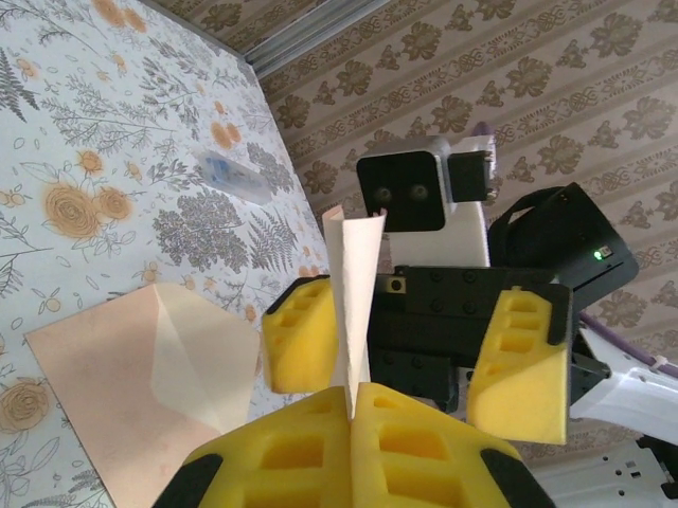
<question>I'd like to know which is nearer the camera: the point at (180, 436) or the point at (410, 314).</question>
<answer>point at (410, 314)</answer>
<question>Hey, which is nearer the camera, the point at (183, 277) or the point at (623, 22)?</question>
<answer>point at (183, 277)</answer>
<question>What's the range from the camera to the point at (514, 245) (cm)?</question>
<answer>25.5</answer>
<question>What's the distance from my viewpoint to the point at (361, 30) (cm)?</question>
<answer>75.9</answer>
<question>What's the depth of the point at (376, 282) in this frame (cm)?</question>
<answer>22.5</answer>
<question>Between the point at (361, 30) and the point at (183, 277), how far is it (cm)?</question>
<answer>60.0</answer>
